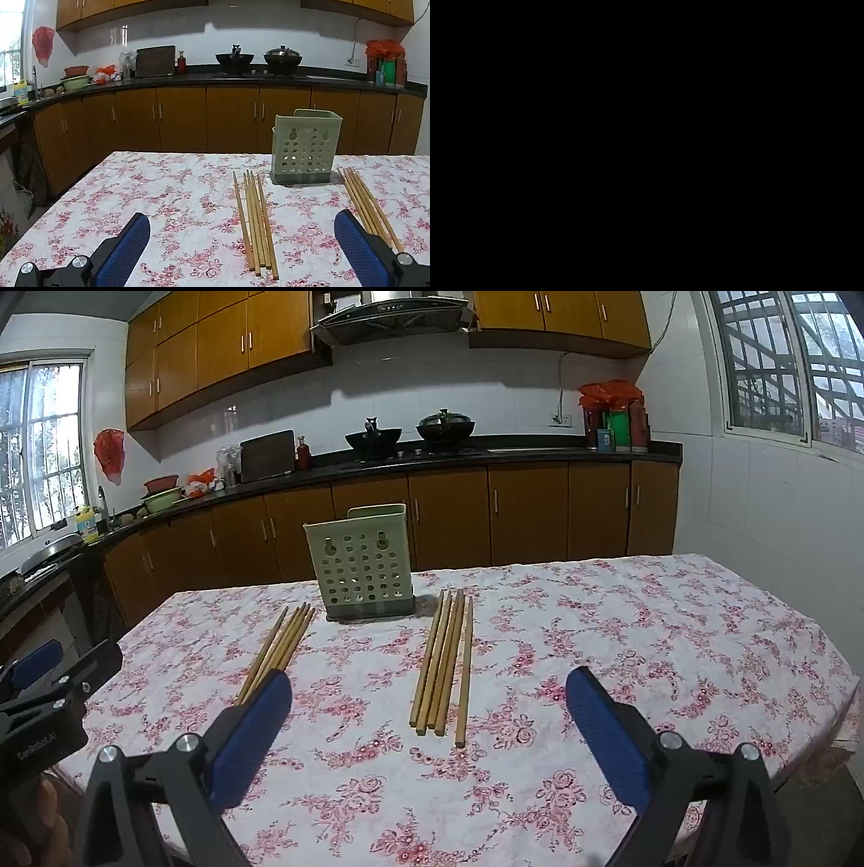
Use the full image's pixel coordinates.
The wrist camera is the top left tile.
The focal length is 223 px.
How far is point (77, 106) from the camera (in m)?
1.485
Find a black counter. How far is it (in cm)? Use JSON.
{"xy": [207, 78], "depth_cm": 156.7}
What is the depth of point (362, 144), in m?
1.672
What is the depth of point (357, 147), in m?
1.681
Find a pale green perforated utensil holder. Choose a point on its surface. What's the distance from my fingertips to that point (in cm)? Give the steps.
Where the fingertips would meet: at (241, 207), depth: about 13.1 cm
Pale green perforated utensil holder: at (305, 148), depth: about 42.5 cm
Ahead = object depth - fingertip depth = 42.5 - 13.1 = 29.4 cm
Right of the fingertips: about 12.4 cm
Down from the fingertips: about -3.7 cm
Total distance = sqrt(ahead^2 + right^2 + down^2) = sqrt(29.4^2 + 12.4^2 + (-3.7)^2) = 32.1 cm
